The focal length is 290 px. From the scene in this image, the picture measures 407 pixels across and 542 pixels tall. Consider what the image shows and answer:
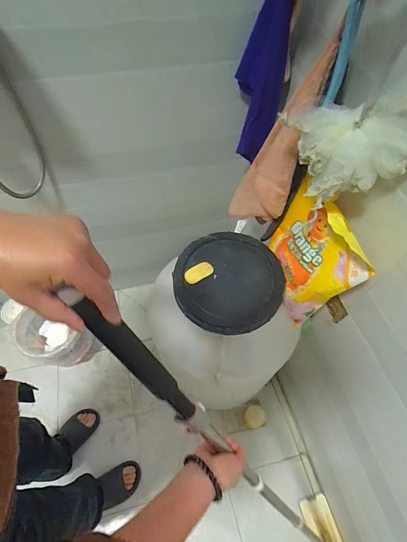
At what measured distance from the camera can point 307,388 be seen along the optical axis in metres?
1.120

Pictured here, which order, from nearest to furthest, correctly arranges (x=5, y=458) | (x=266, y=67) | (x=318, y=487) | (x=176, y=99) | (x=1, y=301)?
(x=5, y=458), (x=266, y=67), (x=176, y=99), (x=318, y=487), (x=1, y=301)

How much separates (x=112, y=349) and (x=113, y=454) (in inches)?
39.82

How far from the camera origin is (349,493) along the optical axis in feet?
3.368

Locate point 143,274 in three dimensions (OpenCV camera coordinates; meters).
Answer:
(-0.269, 0.014, 1.301)

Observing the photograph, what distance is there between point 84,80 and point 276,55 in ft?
1.512

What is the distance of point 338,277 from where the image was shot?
0.599 meters

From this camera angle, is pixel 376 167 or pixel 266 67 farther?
pixel 266 67

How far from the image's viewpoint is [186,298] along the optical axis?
70.1 cm

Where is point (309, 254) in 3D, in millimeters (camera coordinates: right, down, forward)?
(244, -38, 683)

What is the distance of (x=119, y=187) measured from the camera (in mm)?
963

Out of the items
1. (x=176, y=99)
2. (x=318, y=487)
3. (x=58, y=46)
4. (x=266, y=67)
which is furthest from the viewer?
(x=318, y=487)

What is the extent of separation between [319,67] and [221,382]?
71.3 cm

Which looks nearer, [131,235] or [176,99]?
[176,99]

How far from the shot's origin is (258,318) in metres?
0.667

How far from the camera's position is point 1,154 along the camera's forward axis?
31.72 inches

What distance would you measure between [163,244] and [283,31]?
2.521 feet

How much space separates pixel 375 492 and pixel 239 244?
0.973 meters

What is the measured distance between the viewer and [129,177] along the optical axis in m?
0.946

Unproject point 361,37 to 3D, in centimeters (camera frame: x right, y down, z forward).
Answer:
(26.7, -39.6, 50.6)

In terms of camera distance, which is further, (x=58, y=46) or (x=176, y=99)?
(x=176, y=99)

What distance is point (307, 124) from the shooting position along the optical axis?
0.473 meters

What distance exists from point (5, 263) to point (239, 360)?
1.963ft
